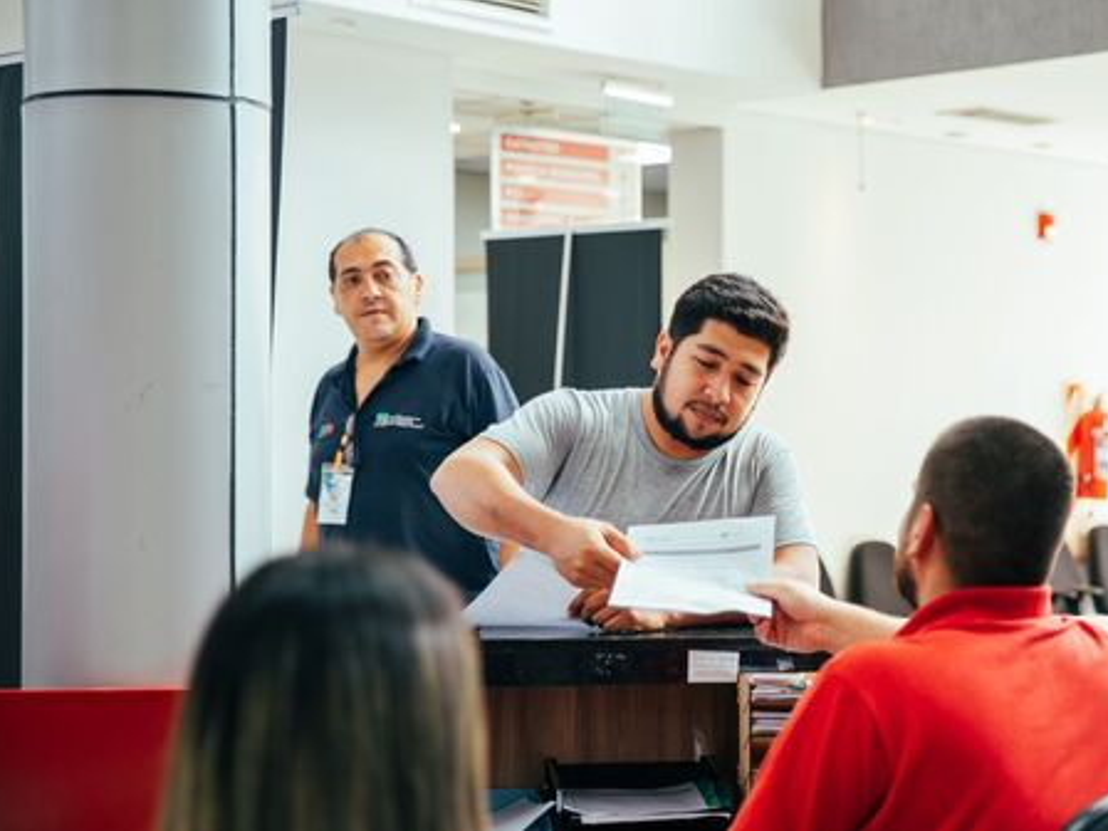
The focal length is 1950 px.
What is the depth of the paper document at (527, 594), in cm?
308.2
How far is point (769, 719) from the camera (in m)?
2.955
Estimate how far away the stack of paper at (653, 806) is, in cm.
296.9
